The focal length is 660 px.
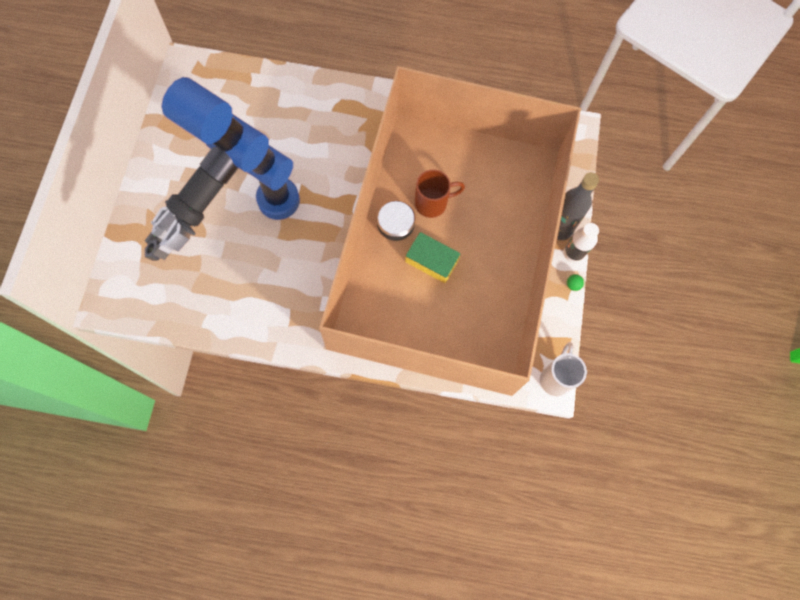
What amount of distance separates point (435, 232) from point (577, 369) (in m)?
0.429

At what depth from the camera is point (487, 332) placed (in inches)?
55.70

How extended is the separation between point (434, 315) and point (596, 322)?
1.042 m

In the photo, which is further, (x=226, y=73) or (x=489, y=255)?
(x=226, y=73)

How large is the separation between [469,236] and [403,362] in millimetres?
342

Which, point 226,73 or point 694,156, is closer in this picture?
point 226,73

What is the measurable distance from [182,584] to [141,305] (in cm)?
102.0

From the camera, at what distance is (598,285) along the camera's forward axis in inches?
91.19

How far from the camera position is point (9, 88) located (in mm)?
2493

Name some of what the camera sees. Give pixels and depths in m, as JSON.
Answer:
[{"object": "can", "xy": [395, 220], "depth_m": 1.451}, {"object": "ball", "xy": [575, 282], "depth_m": 1.419}]

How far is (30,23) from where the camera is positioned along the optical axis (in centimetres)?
258.5

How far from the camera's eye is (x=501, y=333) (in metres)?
1.415

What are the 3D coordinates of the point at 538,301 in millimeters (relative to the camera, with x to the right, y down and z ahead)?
(273, 3, 1309)

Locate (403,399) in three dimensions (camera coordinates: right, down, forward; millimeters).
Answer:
(11, 326, 2174)

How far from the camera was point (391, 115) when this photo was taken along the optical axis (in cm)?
148.1

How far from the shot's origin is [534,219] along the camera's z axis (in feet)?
4.920

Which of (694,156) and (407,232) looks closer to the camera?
(407,232)

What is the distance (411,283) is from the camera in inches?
56.85
